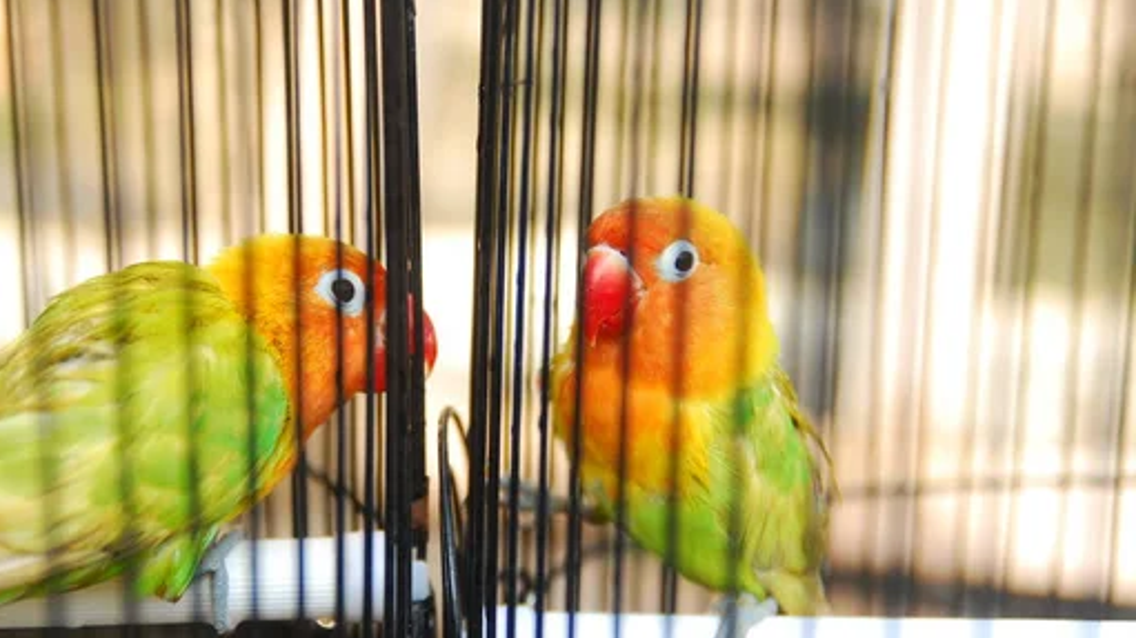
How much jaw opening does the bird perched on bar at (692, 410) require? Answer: 47 mm.
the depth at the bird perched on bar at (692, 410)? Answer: 326 mm.
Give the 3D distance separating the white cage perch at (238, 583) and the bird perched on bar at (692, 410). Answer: 101 mm.
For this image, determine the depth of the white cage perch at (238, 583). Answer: 323 mm.
